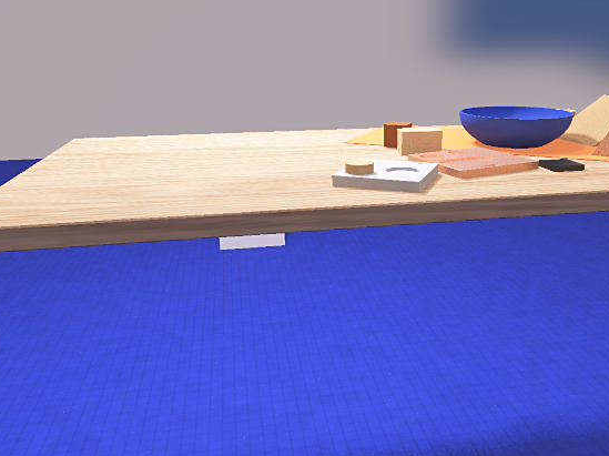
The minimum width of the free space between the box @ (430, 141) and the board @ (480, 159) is 1.0 in.
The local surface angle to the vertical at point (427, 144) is 0 degrees.
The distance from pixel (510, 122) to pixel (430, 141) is 5.3 in.
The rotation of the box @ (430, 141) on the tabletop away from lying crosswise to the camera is 3 degrees.
